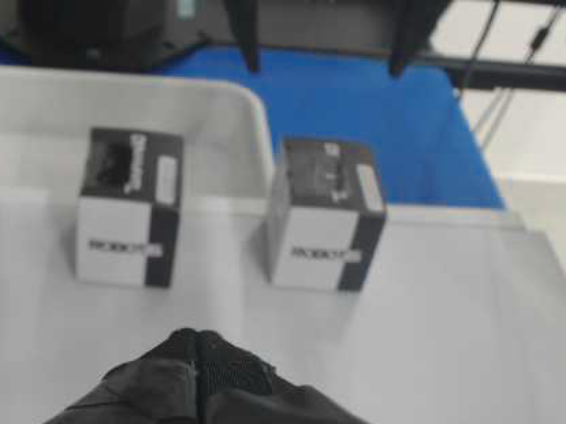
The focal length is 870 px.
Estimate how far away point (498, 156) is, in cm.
203.4
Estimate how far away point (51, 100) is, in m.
0.629
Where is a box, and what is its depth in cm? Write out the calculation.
Position in the image: (326, 212)
Edges: (321, 288), (331, 138)
Size in pixels = sqrt((331 - 321)^2 + (288 - 138)^2) = 150 px
Actual size ≈ 7.9 cm
Distance = focal length * actual size / size in pixels = 870 * 7.9 / 150 = 45.8 cm
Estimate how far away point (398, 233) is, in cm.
49.7
